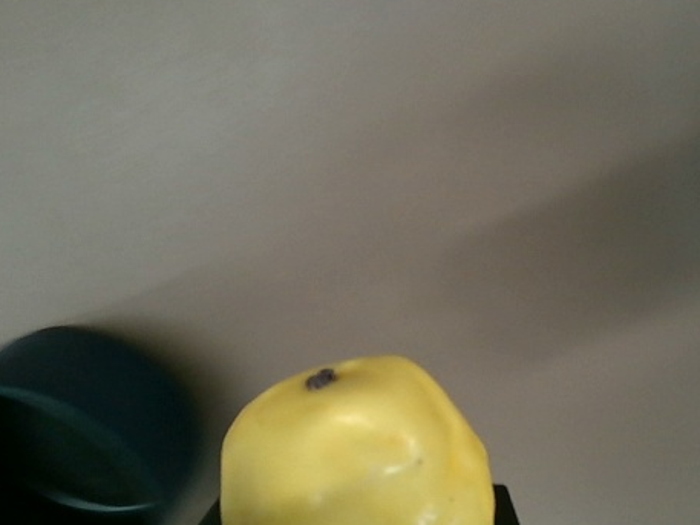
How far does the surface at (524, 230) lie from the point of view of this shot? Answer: about 0.337 m
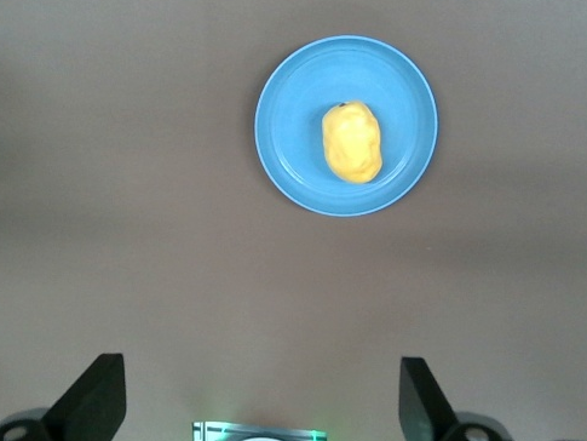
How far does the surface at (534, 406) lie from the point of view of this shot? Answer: about 0.652 m
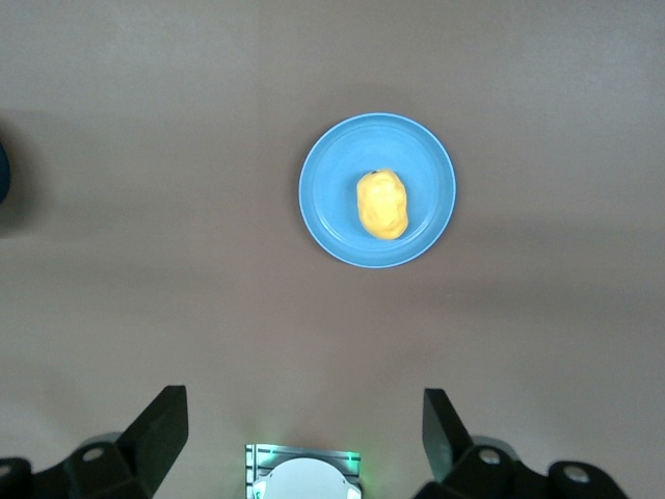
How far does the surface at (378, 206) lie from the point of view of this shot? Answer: about 0.489 m
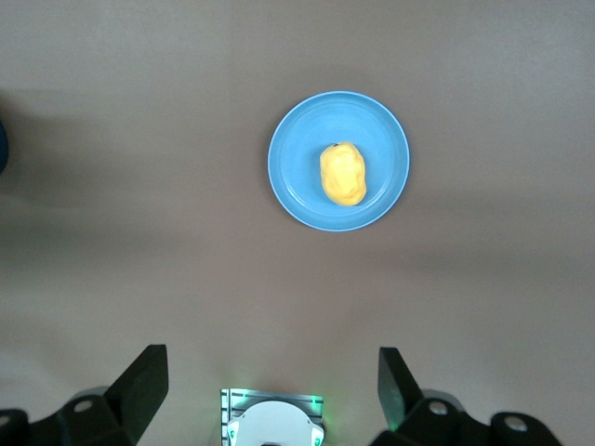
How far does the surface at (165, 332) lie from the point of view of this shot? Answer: about 0.637 m
